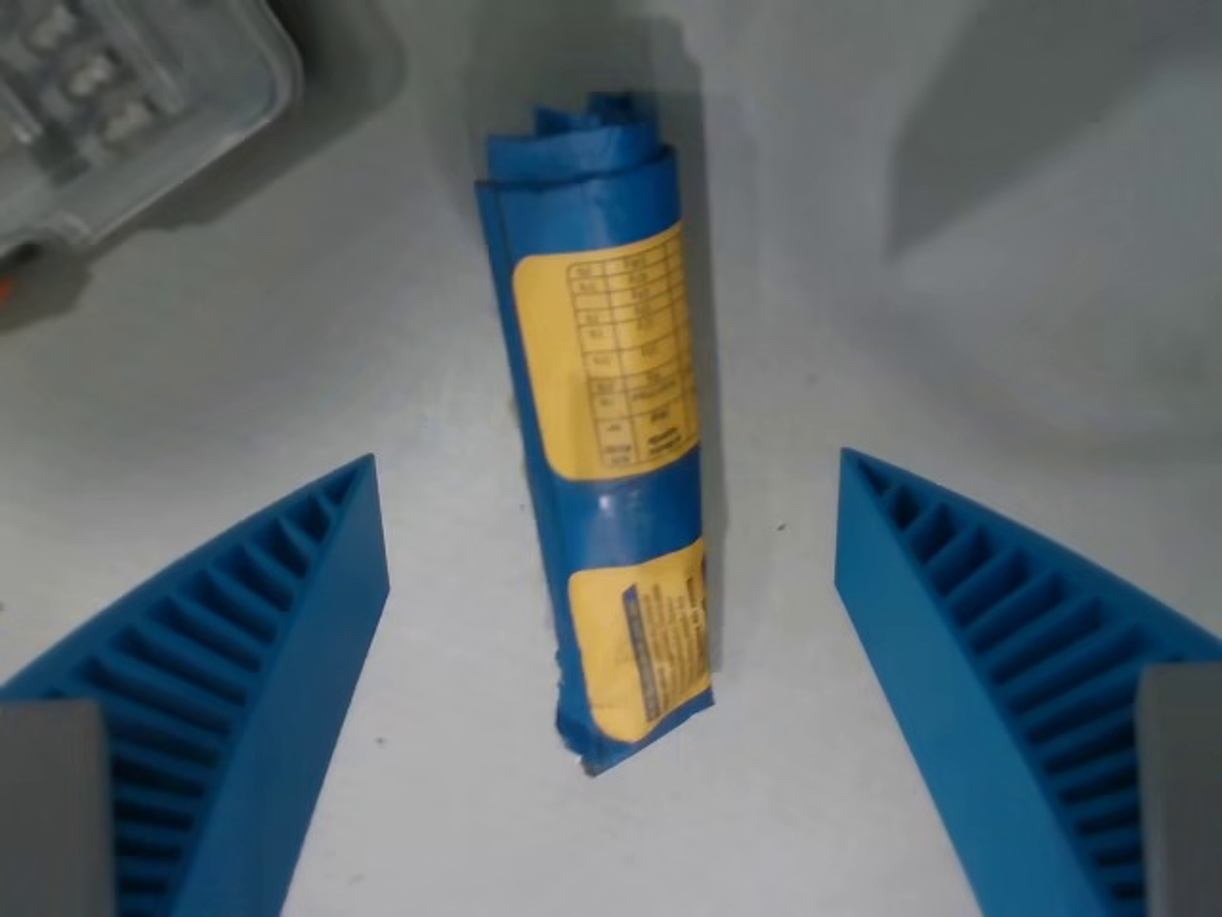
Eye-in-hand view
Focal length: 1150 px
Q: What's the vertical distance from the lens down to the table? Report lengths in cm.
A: Roughly 24.5 cm.
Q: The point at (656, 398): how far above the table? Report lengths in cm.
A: Roughly 2.8 cm.
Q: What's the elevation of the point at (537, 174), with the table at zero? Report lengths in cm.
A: Roughly 2.3 cm.
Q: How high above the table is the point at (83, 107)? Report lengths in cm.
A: Roughly 1.8 cm.
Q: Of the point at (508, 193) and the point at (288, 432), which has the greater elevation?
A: The point at (508, 193).
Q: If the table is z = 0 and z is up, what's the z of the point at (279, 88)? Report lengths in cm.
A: Roughly 1.6 cm.
